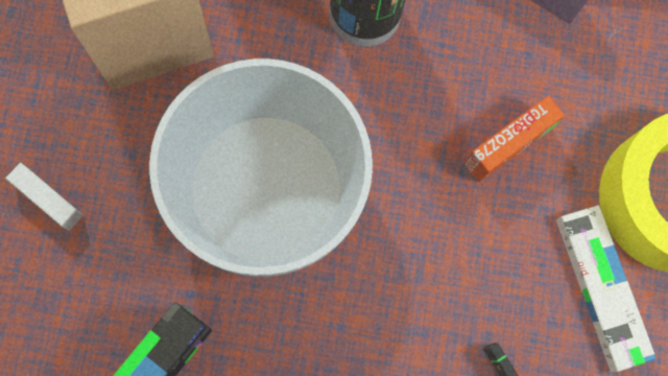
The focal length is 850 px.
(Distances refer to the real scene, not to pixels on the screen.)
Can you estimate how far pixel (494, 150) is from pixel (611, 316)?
0.15 meters
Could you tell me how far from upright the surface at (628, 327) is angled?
90°
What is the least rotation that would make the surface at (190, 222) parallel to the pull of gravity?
15°
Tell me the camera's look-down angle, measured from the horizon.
77°
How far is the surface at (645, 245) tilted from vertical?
0°
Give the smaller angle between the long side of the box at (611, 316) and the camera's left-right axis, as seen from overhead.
73°
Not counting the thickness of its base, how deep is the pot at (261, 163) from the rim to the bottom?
0.08 meters
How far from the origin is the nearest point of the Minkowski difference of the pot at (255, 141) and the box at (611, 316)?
0.15 meters
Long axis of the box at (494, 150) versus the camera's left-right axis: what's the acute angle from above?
37°
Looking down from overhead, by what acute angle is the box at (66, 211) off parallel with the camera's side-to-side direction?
39°
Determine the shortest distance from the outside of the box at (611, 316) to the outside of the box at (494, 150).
0.06 meters
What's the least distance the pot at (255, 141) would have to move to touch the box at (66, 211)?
0.07 meters
